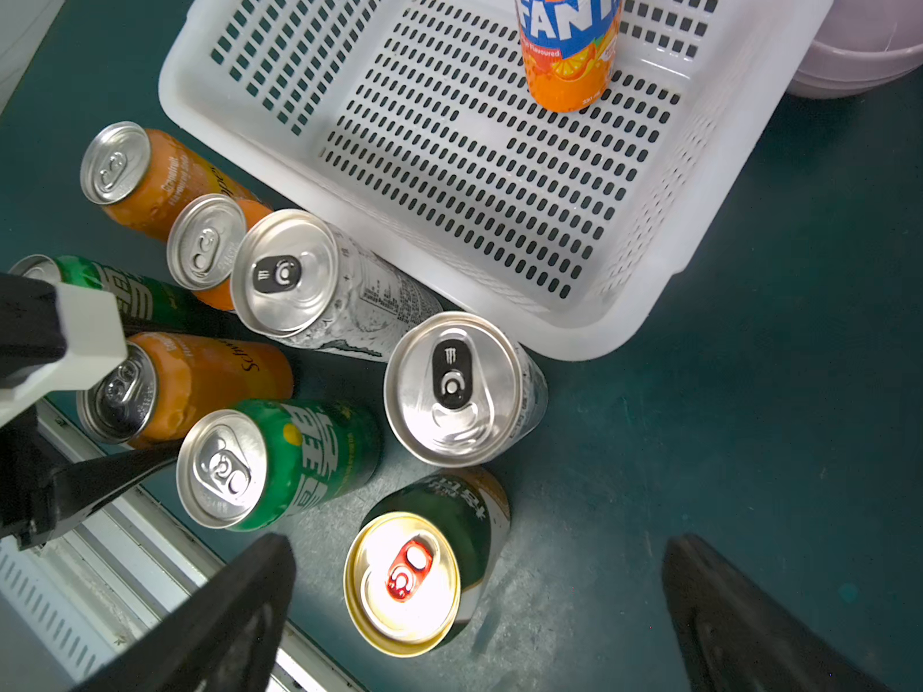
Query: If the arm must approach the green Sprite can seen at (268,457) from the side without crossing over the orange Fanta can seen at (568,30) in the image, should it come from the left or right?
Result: Left.
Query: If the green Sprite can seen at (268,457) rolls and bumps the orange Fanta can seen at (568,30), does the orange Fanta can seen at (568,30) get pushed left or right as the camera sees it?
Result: Right.
